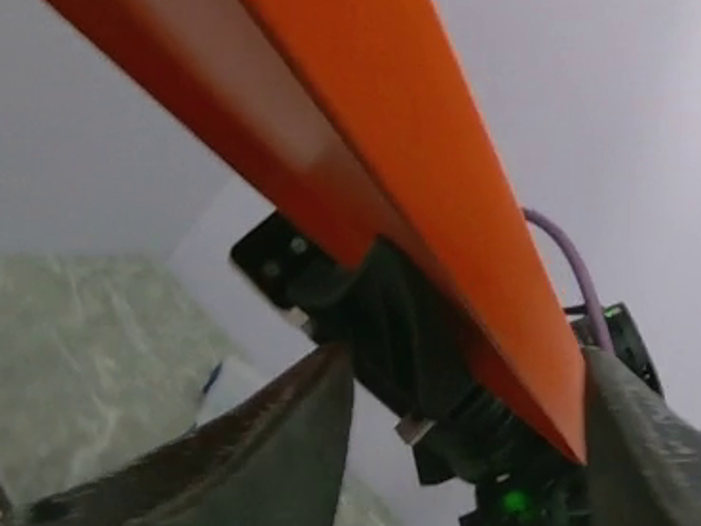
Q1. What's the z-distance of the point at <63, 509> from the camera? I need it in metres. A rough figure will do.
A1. The depth is 0.08 metres.

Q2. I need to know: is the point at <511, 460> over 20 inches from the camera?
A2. Nope

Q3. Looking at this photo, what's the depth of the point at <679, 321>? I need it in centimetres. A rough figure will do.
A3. Depth: 79 centimetres.

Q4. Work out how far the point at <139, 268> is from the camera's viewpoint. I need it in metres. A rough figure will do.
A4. Roughly 0.98 metres.

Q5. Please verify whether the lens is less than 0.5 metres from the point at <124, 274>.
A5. Nope

